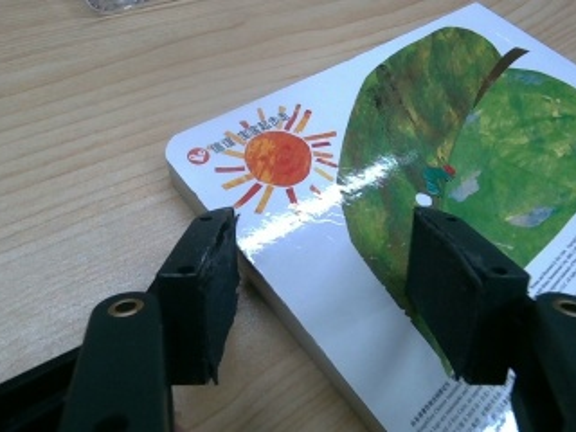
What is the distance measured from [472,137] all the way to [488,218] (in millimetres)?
46

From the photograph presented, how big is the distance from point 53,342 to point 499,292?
104mm

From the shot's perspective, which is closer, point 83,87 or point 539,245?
point 539,245

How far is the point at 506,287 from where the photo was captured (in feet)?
0.22

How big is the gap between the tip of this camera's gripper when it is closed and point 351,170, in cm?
2.6

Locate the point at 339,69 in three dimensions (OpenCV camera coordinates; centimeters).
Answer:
(2.1, -6.0, 16.1)

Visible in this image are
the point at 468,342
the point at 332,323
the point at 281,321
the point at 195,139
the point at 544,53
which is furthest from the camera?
the point at 544,53

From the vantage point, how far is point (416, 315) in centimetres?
9.4

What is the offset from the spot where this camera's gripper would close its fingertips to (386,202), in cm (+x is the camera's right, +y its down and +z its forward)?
(1.9, -1.1, 0.0)

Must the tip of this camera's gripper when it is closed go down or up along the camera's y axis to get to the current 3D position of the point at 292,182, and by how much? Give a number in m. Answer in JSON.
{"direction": "up", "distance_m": 0.017}

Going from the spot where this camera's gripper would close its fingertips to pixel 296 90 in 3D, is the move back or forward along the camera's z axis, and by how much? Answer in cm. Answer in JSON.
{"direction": "forward", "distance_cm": 3.4}

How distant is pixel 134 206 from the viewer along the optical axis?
0.12 m

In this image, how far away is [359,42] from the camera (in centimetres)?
19.3

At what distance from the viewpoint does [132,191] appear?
0.13m

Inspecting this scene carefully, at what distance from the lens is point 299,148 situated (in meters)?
0.13

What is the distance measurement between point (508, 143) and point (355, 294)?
9.7 cm

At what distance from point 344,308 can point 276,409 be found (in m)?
0.03

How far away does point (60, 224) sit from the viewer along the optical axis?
0.12m

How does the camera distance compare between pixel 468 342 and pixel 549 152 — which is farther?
pixel 549 152

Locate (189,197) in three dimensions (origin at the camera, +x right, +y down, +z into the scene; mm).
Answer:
(-31, -6, 125)

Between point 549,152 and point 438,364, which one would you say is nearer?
point 438,364

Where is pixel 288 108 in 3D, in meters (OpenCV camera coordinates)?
(0.000, -0.039, 0.141)

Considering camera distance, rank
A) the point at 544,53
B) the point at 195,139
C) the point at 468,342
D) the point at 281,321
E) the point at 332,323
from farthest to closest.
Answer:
the point at 544,53, the point at 195,139, the point at 281,321, the point at 332,323, the point at 468,342

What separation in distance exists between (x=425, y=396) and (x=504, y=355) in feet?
0.07

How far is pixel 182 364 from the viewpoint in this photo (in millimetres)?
72

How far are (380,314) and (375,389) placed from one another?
17 millimetres

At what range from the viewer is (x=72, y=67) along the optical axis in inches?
6.04
